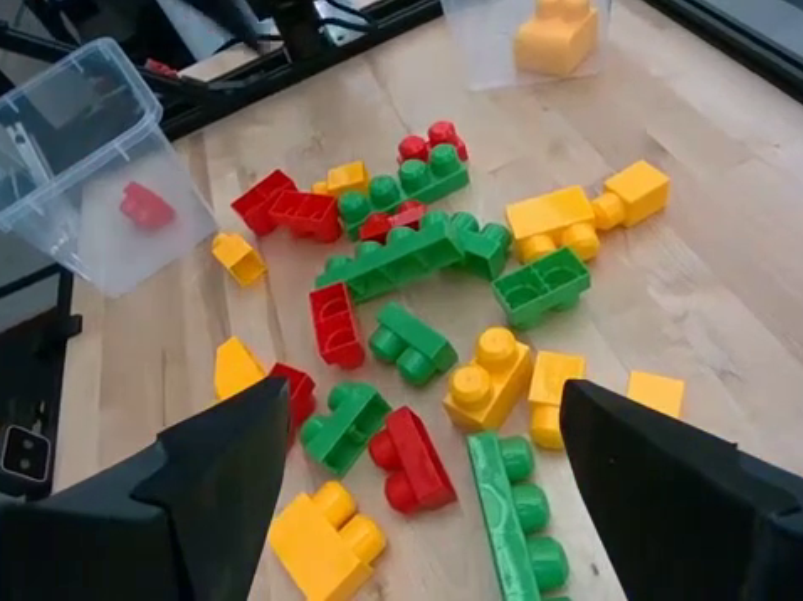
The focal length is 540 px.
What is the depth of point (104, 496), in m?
0.06
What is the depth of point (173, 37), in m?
2.63
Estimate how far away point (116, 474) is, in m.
0.06
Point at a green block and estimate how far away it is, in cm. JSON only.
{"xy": [530, 558], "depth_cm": 30.2}
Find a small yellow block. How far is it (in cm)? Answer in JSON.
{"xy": [241, 259], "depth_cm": 51.3}
